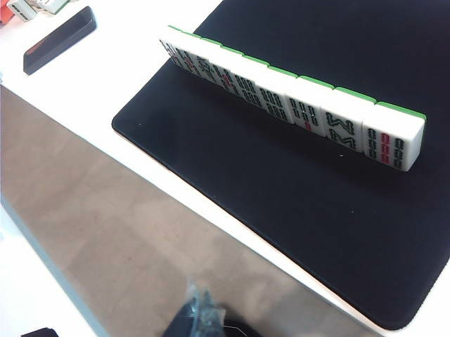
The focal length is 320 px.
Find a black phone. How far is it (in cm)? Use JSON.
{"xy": [80, 24], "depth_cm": 55.6}
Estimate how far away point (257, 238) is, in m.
0.25
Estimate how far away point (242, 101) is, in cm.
32.8
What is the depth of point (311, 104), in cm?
24.2
